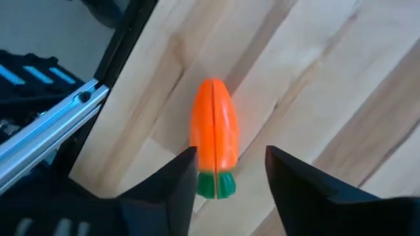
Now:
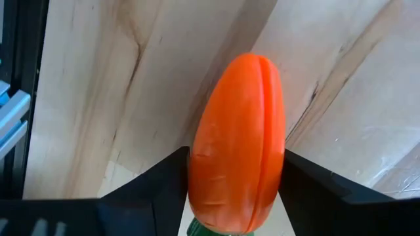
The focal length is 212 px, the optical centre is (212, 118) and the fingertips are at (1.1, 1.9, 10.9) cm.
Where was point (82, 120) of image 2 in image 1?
[136, 108]
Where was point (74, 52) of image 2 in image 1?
[143, 67]
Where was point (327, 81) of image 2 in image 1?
[283, 99]
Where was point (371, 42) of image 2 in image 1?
[304, 81]
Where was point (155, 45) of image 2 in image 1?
[192, 68]
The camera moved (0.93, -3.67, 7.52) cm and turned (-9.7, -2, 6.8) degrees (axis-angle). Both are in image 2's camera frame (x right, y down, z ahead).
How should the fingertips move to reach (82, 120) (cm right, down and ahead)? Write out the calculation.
Same point in image 1: (136, 108)
Lens distortion: small
Corrected for the turn = (136, 108) rotated by (9.7, 2, -6.8) degrees = (140, 81)
Shift in x = 140 - 82 = 58 px
Pixels from centre = 140 - 212 = -72 px
Depth = (focal length * move right - pixels from centre * move ahead) / shift = (212 * 0.93 - (-72) * 7.52) / 58 = (197.16 - (-541.44)) / 58 = 738.6 / 58 = 12.7 cm
Right of the camera = (x - centre x) * depth / focal length = (82 - 212) * 12.7 / 212 = -7.8 cm
Down from the camera = (y - centre y) * depth / focal length = (120 - 118) * 12.7 / 212 = 0.1 cm
Offset = (right, down, depth) - fingertips = (-7.8, 0.1, 12.7) - (1.1, 1.9, 10.9) = (-8.9, -1.8, 1.8) cm
Between the fingers? no
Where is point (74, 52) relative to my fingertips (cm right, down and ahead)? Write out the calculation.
Same point in image 1: (143, 67)
Lens distortion: small
Corrected for the turn = (143, 67) rotated by (9.7, 2, -6.8) degrees = (140, 37)
Shift in x = 140 - 74 = 66 px
Pixels from centre = 140 - 212 = -72 px
Depth = (focal length * move right - pixels from centre * move ahead) / shift = (212 * 0.93 - (-72) * 7.52) / 66 = (197.16 - (-541.44)) / 66 = 738.6 / 66 = 11.2 cm
Right of the camera ≈ -7.4 cm
Down from the camera ≈ -3.6 cm
Offset = (right, down, depth) - fingertips = (-7.4, -3.6, 11.2) - (1.1, 1.9, 10.9) = (-8.5, -5.5, 0.3) cm
Between the fingers? no
